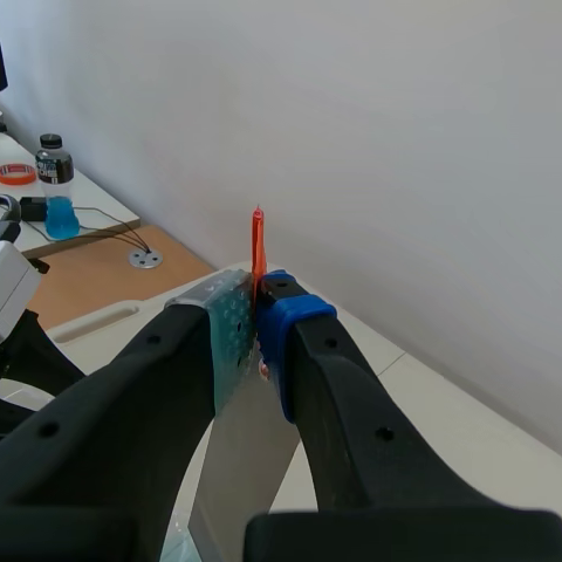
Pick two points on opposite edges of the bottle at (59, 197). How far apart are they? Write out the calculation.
True size ≈ 22.8 cm
Edge pixels: (50, 133), (65, 237)
Apparent size = √((65 - 50)² + (237 - 133)²) = 105 px
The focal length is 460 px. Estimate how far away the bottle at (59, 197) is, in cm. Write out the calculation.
Distance from the camera = focal length · true size / apparent size = 460 · 22.8 / 105 = 99.9 cm
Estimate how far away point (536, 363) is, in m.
0.64
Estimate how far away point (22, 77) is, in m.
1.34
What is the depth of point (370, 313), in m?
0.80
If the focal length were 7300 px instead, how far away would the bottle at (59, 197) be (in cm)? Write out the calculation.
Distance from the camera = focal length · true size / apparent size = 7300 · 22.8 / 105 = 1585.1 cm
